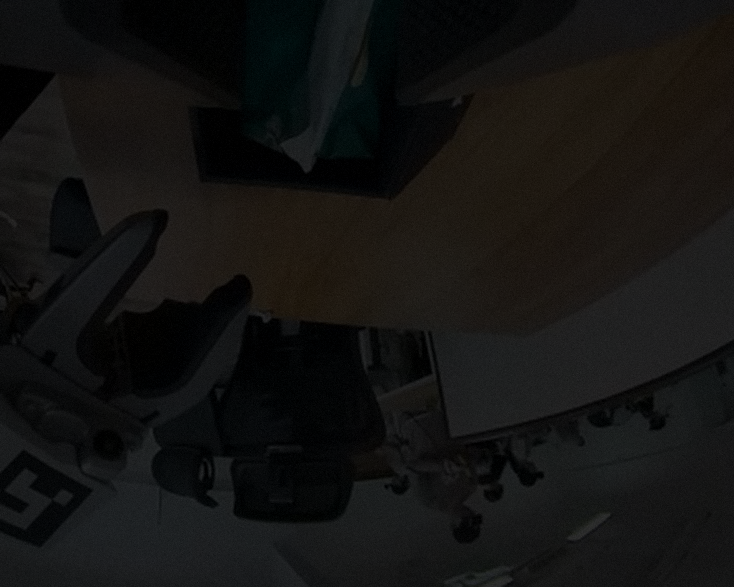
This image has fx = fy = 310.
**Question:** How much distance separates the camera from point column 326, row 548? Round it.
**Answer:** 3.49 meters

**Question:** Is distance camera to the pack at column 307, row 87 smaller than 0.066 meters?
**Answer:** No

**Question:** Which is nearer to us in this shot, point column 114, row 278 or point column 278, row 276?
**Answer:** Point column 114, row 278

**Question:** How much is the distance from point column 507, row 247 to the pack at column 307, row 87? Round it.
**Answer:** 0.41 meters

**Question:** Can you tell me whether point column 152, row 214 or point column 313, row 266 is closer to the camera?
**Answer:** Point column 152, row 214

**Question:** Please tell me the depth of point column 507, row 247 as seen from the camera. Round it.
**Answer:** 0.46 meters

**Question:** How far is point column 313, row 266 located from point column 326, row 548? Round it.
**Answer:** 4.56 meters

